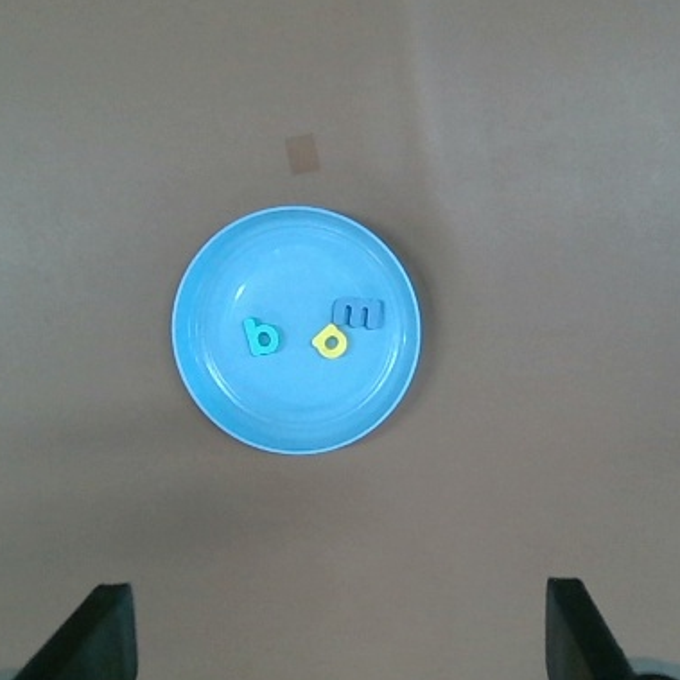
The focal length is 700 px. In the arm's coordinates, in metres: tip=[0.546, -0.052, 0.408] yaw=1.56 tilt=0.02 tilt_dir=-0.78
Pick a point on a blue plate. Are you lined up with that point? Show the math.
Blue plate: pixel (221, 393)
Going straight down, the gripper lands at: (383, 354)
Gap right in the image ~ -0.133 m
Gap up in the image ~ -0.029 m
Image right, in the arm's axes = (cos(yaw), sin(yaw)) = (cos(1.56), sin(1.56)) = (0.011, 1.000)
Image up, in the arm's axes = (-sin(yaw), cos(yaw)) = (-1.000, 0.011)
Move = gap right * image right + gap up * image up = -0.133 * (0.011, 1.000) + (-0.029) * (-1.000, 0.011) = (0.028, -0.133) m
Target = tip + move = (0.546, -0.052) + (0.028, -0.133) = (0.574, -0.185) m
Distance to move = sqrt(0.028**2 + (-0.133)**2) = 0.136 m
Lined up (within 0.02 m)? 0.136 >= 0.02, so no
